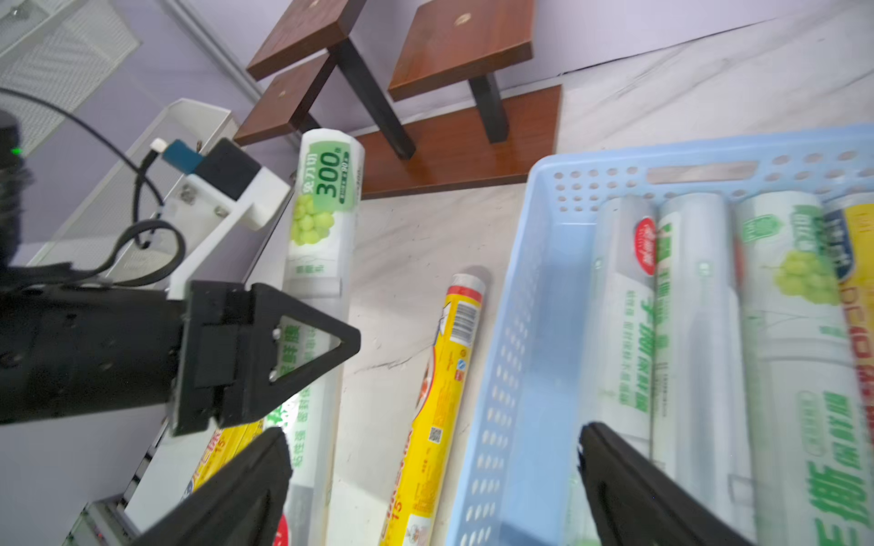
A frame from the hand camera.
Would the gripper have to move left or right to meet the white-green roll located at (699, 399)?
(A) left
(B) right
B
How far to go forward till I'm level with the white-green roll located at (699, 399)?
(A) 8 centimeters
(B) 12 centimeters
A
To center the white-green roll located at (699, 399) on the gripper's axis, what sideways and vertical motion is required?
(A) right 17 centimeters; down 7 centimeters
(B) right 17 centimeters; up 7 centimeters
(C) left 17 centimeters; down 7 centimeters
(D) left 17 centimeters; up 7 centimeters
A
